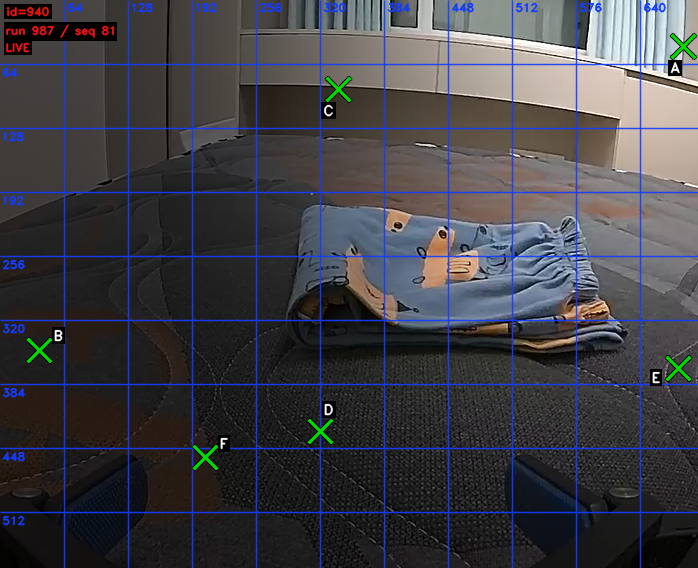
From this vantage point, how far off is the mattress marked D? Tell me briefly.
Close to 24.2 cm.
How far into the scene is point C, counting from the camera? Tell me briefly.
213.4 cm.
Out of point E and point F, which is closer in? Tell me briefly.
Point F, by the look of it.
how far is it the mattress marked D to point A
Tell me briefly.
Close to 262.9 cm.
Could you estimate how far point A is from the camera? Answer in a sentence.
It's about 202.7 cm away.
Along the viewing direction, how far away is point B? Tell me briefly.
28.0 cm, roughly.
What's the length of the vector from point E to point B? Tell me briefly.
About 39.3 cm.
